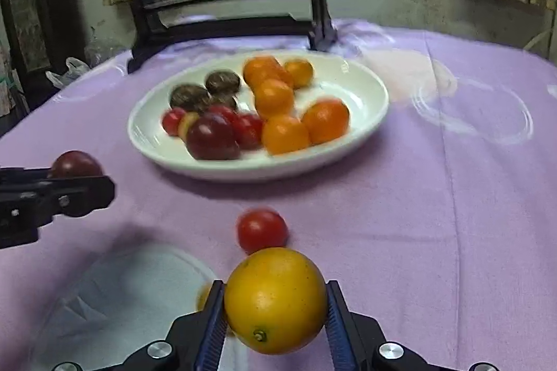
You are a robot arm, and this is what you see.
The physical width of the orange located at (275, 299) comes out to 3.5 cm.
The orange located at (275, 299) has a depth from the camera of 9.8 cm.
